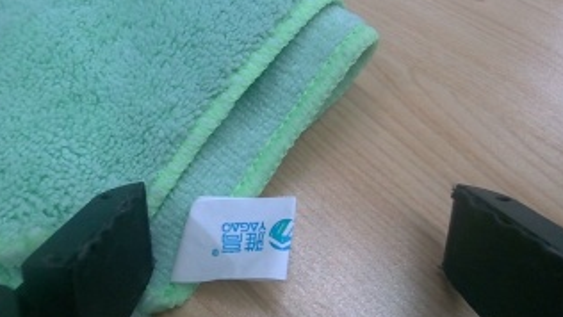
In camera coordinates, the white label at (236, 246) has a depth of 8 centimetres.
The estimated depth of the towel at (93, 81) from the camera is 10 centimetres.
